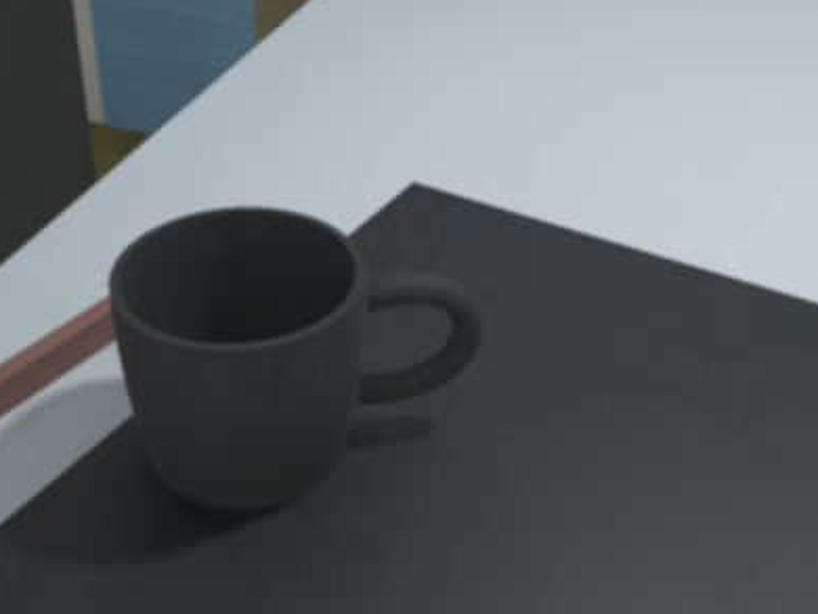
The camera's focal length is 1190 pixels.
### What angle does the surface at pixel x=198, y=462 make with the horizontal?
About 82°.

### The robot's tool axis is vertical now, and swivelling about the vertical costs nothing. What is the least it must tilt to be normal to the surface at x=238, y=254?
About 88°.

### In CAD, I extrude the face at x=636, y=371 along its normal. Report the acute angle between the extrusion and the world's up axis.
About 0°.

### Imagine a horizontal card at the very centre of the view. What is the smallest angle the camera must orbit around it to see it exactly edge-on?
About 35°.

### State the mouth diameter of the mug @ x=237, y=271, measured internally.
About 7.3 centimetres.

